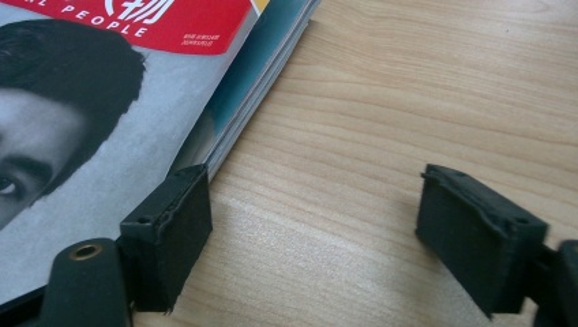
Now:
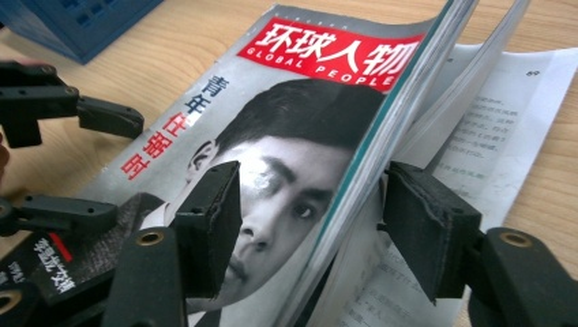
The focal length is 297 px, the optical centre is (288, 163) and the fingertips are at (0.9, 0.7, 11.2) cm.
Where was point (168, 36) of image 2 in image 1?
out of view
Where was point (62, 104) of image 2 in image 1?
out of view
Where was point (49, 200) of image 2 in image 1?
out of view
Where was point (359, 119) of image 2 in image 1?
[102, 71]
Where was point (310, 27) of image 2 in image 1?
out of view
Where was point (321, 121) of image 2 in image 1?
[52, 70]
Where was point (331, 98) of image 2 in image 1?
[73, 43]
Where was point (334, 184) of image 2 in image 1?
[58, 155]
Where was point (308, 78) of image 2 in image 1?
[49, 18]
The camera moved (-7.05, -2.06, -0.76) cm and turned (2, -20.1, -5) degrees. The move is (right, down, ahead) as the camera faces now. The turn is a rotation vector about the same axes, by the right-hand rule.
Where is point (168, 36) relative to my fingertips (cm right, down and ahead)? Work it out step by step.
Same point in image 1: out of view, so can't triangulate
Depth by eye ≈ 29.3 cm
Right of the camera = (x − centre x) × depth / focal length = (168 − 288) × 29.3 / 297 = -11.8 cm
Down from the camera = (y − centre y) × depth / focal length = (36 − 163) × 29.3 / 297 = -12.5 cm
Offset = (right, down, depth) − fingertips = (-11.8, -12.5, 29.3) − (0.9, 0.7, 11.2) = (-12.7, -13.2, 18.1) cm
Between the fingers? no
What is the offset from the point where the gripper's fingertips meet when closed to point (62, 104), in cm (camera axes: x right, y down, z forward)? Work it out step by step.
Same point in image 1: out of view, so can't triangulate
Depth by eye ≈ 18.7 cm
Right of the camera ≈ -14.4 cm
Down from the camera ≈ -3.8 cm
Offset = (right, down, depth) − fingertips = (-14.4, -3.8, 18.7) − (0.9, 0.7, 11.2) = (-15.3, -4.5, 7.5) cm
Between the fingers? no
